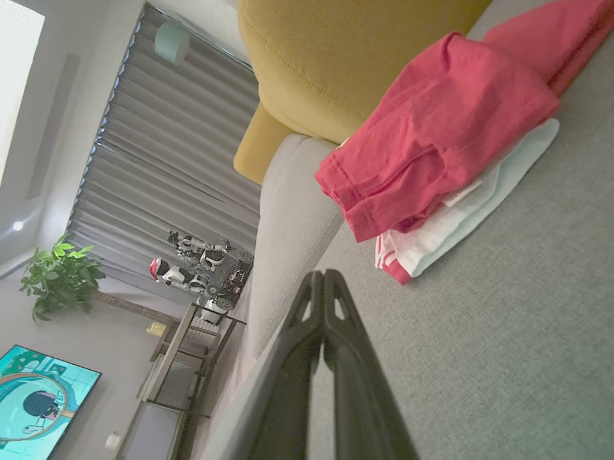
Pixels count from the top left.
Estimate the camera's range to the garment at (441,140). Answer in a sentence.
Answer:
The depth of the garment at (441,140) is 0.6ft.
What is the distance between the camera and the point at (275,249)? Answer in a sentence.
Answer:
The point at (275,249) appears at a camera distance of 2.8ft.
